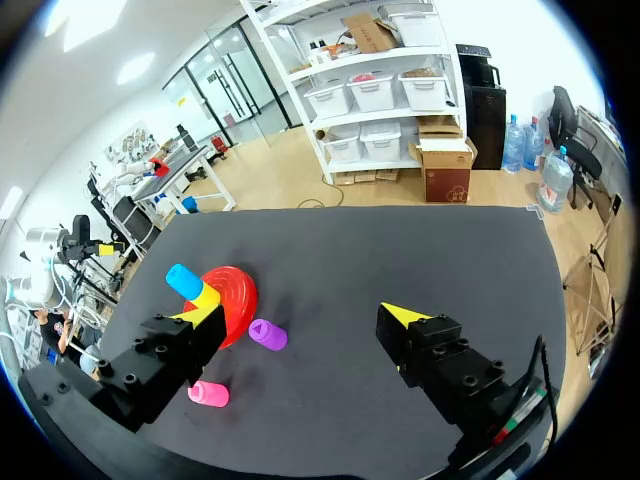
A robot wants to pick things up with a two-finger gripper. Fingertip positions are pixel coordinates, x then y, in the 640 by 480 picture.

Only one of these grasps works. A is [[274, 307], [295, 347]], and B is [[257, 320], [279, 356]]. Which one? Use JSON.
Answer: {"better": "B", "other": "slips"}

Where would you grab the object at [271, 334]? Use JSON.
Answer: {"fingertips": [[261, 352], [279, 320]]}

